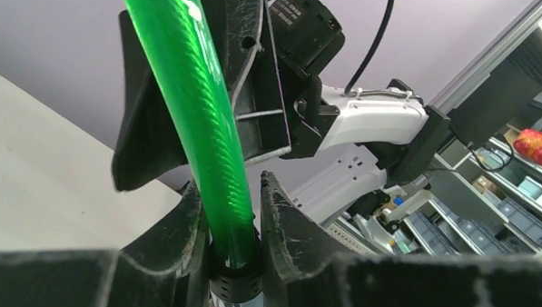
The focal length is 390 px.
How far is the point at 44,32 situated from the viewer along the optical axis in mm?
678

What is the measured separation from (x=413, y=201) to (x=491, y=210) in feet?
1.27

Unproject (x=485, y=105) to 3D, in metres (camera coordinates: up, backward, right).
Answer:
(0.116, -0.964, 0.512)

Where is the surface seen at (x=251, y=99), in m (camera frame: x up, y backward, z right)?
(0.030, -0.218, -0.012)

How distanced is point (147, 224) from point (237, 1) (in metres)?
0.51

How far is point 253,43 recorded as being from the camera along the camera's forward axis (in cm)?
20.5

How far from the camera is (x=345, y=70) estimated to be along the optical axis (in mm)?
811

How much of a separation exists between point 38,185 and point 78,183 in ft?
0.24

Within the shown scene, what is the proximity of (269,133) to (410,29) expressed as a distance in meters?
0.68

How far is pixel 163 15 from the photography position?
0.06 m

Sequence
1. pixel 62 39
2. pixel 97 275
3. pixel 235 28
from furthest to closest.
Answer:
1. pixel 62 39
2. pixel 235 28
3. pixel 97 275

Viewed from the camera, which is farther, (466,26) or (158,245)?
(466,26)

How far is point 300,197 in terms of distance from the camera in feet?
1.83

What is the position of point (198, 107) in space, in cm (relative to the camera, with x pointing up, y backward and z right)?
(0.9, -7.4, -1.4)

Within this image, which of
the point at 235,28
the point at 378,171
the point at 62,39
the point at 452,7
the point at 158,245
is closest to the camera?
the point at 158,245

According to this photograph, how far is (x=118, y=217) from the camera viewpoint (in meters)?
0.60

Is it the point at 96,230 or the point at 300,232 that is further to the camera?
the point at 96,230

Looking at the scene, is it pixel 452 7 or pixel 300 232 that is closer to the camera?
pixel 300 232

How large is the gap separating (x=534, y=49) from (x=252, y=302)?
4.97m

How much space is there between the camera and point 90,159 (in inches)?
26.09

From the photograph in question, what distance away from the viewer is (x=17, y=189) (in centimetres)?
49.5

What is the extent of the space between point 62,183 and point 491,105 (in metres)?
0.94

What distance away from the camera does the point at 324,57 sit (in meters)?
0.33
